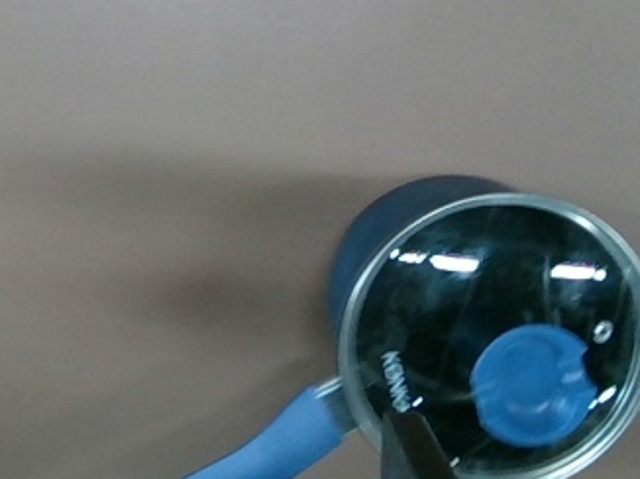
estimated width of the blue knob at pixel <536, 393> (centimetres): 5.5
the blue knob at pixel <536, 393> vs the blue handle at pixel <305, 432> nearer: blue knob
